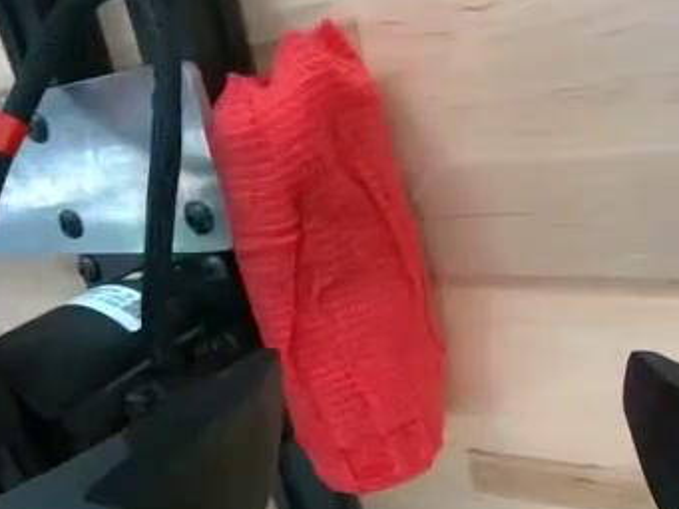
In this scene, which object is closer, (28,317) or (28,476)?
(28,476)

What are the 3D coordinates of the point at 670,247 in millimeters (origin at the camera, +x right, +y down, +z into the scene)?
(79, -2, 147)

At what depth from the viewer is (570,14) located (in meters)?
0.140

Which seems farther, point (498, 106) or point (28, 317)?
point (28, 317)

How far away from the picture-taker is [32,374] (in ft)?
0.498

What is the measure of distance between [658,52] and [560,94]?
0.074ft

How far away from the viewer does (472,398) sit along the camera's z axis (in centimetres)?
18.9

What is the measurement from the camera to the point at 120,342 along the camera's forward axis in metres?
0.168

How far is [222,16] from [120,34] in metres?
0.036

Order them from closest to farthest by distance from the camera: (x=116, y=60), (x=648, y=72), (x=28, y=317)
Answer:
(x=648, y=72), (x=116, y=60), (x=28, y=317)

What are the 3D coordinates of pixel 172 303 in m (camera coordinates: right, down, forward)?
(-0.046, 0.014, 0.185)

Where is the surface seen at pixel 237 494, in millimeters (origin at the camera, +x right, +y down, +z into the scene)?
(-13, 31, 84)

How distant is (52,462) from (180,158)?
0.074 metres

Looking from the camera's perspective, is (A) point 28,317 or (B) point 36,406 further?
(A) point 28,317

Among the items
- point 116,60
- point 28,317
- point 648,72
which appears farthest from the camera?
point 28,317

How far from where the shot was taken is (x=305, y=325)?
0.160 m

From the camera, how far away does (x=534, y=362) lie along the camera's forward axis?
0.175 meters

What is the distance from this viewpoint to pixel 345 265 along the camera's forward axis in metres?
0.159

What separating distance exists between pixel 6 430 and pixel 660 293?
152mm

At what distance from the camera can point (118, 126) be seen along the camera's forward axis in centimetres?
18.1

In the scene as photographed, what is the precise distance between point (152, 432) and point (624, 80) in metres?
0.122

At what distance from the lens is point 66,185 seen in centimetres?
19.8
